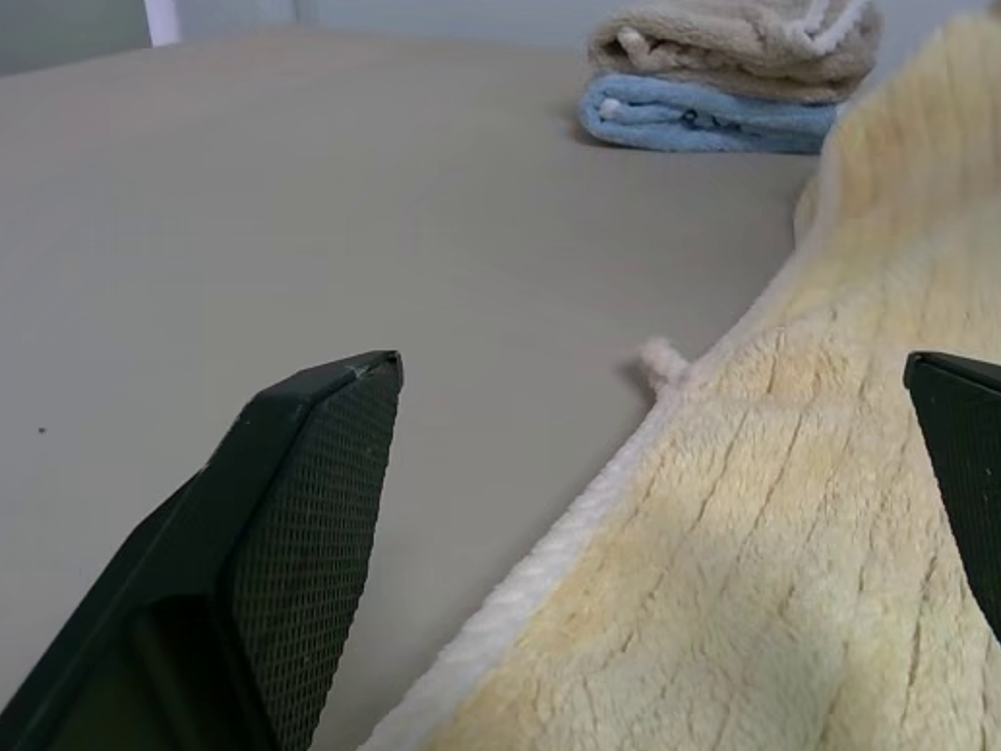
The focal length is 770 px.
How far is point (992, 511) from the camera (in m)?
0.08
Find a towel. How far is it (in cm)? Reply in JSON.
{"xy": [788, 30], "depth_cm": 40.5}
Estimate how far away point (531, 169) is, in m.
0.42
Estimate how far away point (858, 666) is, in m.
0.14
